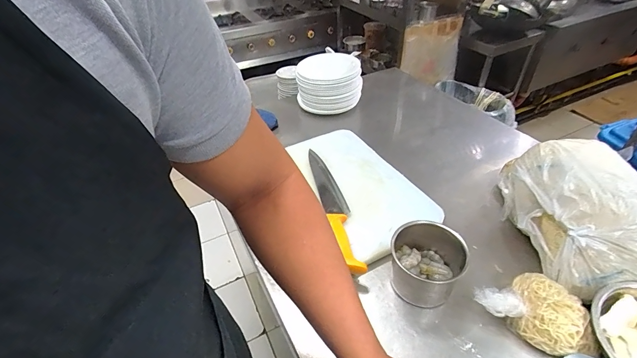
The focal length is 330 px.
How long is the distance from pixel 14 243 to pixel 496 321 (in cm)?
59.3

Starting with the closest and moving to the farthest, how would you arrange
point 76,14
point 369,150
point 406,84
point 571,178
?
point 76,14, point 571,178, point 369,150, point 406,84

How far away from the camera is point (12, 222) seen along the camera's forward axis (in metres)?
0.126

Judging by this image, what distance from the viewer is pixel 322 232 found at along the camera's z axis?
367mm

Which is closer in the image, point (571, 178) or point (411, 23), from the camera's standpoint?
point (571, 178)

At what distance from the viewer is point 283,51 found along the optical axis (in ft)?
7.452

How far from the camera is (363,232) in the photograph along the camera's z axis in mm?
641

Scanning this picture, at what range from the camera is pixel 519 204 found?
0.607m

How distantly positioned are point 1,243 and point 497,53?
2065 mm

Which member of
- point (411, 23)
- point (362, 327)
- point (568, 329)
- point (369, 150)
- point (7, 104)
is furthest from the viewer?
point (411, 23)

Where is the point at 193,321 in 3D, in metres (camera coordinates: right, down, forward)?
(-0.092, 0.105, 0.243)

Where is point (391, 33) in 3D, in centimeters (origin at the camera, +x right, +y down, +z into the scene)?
(43.8, -88.1, 198.6)

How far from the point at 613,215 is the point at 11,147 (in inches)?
25.89

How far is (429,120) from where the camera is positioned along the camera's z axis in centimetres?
101.9

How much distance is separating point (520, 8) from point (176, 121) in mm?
1944

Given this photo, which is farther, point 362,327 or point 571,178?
point 571,178

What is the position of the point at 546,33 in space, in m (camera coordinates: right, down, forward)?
(1.219, -0.778, 1.765)

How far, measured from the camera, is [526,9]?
62.95 inches

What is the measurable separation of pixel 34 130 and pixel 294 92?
1.046 metres

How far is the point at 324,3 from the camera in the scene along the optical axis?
2490mm

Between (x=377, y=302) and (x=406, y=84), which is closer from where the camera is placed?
(x=377, y=302)

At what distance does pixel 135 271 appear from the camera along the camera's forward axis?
0.193 metres

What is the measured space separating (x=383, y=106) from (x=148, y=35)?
104.9cm
